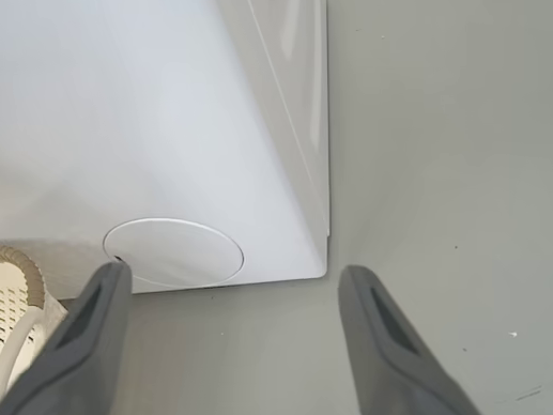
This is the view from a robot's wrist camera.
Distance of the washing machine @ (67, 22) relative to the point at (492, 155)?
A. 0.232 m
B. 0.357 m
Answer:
B. 0.357 m
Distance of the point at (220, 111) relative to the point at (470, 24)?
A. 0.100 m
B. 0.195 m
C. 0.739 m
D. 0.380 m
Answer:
D. 0.380 m
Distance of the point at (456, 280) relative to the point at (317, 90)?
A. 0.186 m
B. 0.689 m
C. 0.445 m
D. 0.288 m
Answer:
A. 0.186 m
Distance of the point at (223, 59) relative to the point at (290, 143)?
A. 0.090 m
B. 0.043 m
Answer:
A. 0.090 m
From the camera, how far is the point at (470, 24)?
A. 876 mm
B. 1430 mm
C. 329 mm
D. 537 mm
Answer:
D. 537 mm
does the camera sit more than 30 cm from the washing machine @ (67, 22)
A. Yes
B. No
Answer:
B. No
